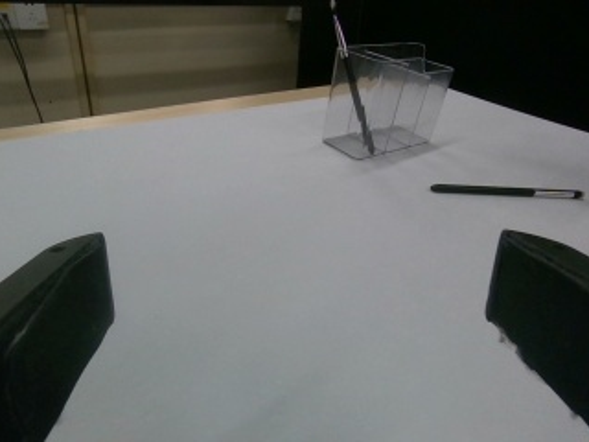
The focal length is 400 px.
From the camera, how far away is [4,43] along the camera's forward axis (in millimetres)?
1111

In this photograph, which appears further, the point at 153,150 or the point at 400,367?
the point at 153,150

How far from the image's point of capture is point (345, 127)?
1.383 feet

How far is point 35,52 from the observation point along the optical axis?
1181 millimetres

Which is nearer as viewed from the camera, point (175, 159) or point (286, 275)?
point (286, 275)

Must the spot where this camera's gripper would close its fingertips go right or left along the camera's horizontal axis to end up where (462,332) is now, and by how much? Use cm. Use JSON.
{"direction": "right", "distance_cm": 9.7}

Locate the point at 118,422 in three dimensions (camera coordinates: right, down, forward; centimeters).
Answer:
(-7.6, 8.7, 16.5)

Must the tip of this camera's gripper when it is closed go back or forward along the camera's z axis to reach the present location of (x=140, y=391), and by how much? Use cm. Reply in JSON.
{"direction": "forward", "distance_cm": 6.5}

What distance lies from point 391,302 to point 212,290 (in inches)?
4.32

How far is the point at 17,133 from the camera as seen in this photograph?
0.426 m

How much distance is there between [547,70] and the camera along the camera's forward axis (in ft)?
3.111

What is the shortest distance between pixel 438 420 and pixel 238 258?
0.146m

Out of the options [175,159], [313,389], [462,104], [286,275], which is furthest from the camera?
[462,104]

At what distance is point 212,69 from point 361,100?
1382 mm

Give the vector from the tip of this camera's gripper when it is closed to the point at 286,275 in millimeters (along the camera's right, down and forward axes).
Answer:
(-5, 27, 145)

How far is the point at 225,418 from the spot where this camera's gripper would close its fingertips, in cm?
10.5

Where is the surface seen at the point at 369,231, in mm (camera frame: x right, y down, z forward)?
(57, 8, 316)

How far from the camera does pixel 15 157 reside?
0.340m

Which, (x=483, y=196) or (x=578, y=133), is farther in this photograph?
(x=578, y=133)

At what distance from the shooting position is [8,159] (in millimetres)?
336

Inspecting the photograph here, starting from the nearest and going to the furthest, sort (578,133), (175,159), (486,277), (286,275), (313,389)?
(313,389) → (286,275) → (486,277) → (175,159) → (578,133)

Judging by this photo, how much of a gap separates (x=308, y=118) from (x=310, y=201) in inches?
7.98

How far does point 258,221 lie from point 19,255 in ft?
0.536

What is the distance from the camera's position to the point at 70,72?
1.280 m

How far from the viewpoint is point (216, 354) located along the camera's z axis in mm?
202

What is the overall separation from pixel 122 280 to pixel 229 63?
1.588m

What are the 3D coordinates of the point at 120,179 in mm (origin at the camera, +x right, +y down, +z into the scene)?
(-150, -36, 332)
